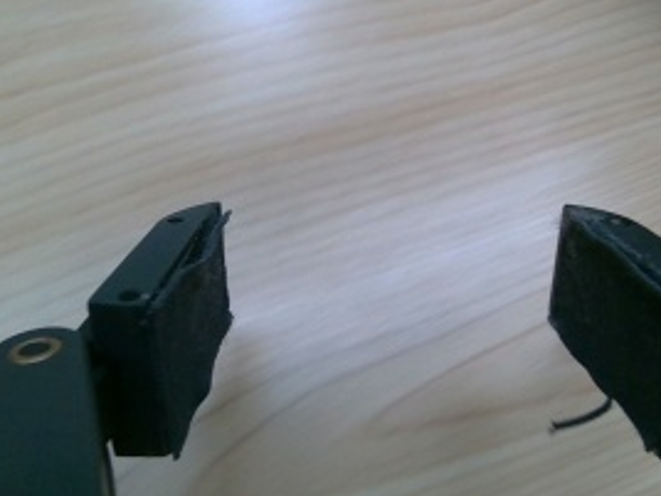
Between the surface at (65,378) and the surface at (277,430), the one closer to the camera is the surface at (65,378).
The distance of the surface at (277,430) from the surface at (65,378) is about 2.6 inches.
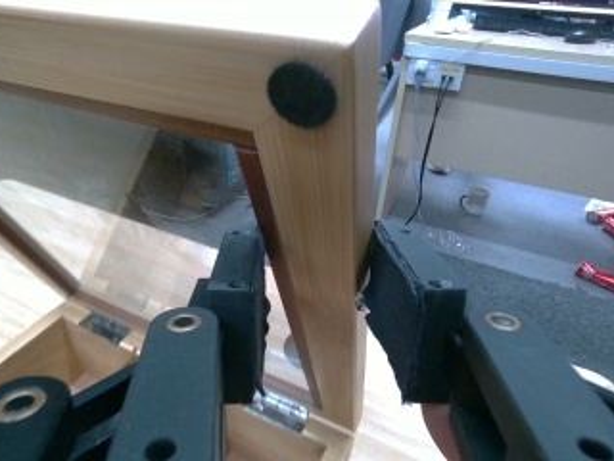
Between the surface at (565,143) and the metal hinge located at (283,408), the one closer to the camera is the metal hinge located at (283,408).
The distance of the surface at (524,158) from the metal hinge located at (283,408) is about 56.8 inches.
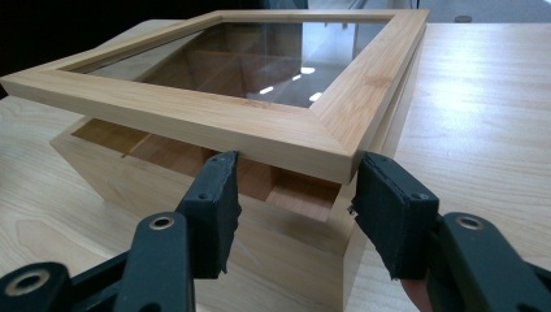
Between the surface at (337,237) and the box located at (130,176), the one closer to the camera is the surface at (337,237).
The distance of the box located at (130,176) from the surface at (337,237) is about 5.7 inches.
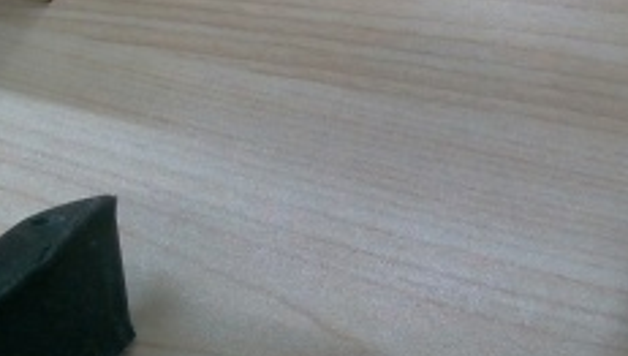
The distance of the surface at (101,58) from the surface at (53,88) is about 0.5 inches.
